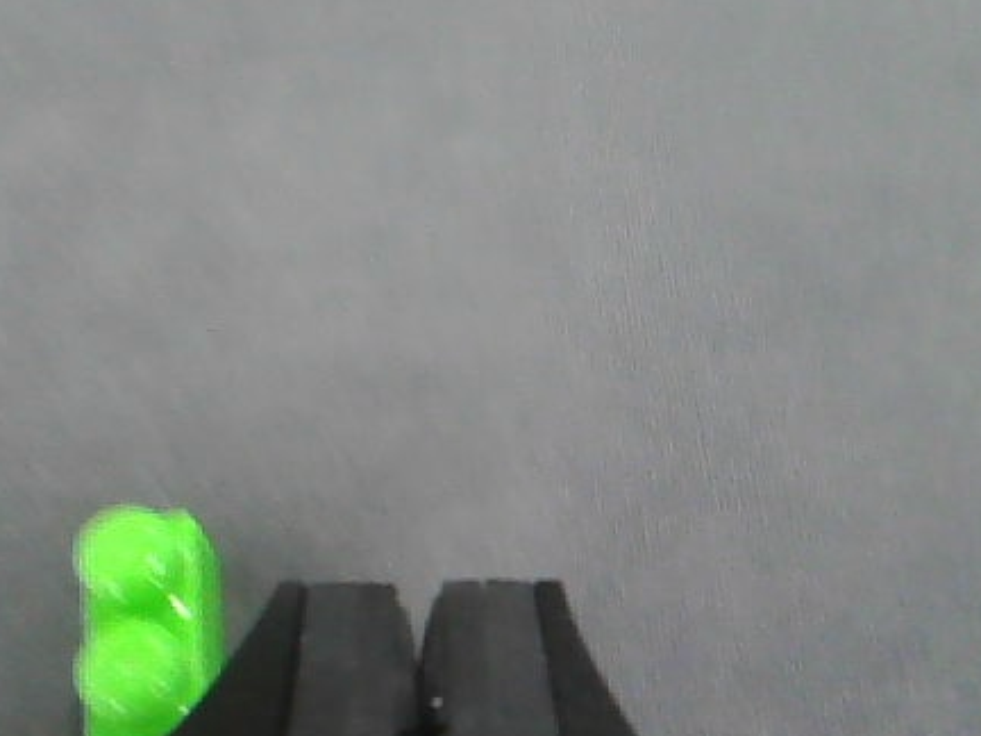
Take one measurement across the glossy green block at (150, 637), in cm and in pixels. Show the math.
Real size ~ 4.0 cm
Edges: (85, 637), (223, 637)
Size in the image = 223 - 85 = 138 px
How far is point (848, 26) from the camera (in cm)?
46.8
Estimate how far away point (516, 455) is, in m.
0.38
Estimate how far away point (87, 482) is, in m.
0.37
